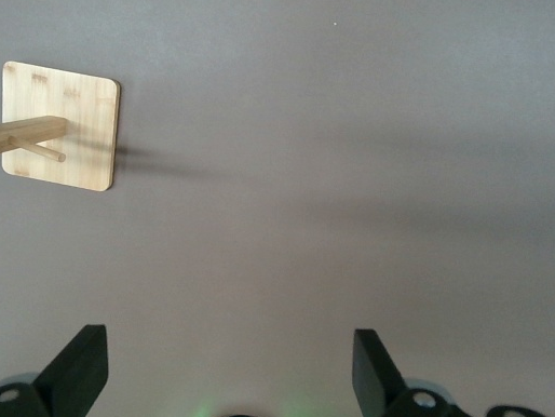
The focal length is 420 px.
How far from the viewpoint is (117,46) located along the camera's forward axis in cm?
54.2

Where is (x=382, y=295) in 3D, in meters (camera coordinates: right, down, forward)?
(0.158, 0.131, 0.645)

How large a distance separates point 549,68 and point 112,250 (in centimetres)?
65.5

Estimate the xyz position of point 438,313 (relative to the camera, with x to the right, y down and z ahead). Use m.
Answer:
(0.245, 0.160, 0.653)

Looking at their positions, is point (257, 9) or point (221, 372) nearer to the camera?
point (257, 9)

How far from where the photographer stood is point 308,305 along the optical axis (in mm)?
651

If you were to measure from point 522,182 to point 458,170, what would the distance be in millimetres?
90

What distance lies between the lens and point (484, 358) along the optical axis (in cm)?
67.5

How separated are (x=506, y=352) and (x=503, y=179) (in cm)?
27.9

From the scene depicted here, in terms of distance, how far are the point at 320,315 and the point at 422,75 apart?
0.378 metres

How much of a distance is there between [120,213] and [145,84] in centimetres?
19.2

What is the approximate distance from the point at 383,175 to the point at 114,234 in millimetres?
404

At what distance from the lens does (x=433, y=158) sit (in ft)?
1.913

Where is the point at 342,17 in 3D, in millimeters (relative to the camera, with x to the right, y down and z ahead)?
(83, -245, 531)

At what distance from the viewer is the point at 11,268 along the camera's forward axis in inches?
25.20

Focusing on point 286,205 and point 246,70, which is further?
point 286,205

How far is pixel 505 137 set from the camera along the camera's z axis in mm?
575

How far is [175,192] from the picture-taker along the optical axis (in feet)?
1.972

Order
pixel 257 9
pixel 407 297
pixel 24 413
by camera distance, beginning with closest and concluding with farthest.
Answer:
pixel 24 413
pixel 257 9
pixel 407 297

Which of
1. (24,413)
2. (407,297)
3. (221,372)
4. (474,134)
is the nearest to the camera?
(24,413)

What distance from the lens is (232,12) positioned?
530 millimetres

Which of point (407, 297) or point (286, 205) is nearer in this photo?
point (286, 205)

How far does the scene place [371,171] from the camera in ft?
1.933
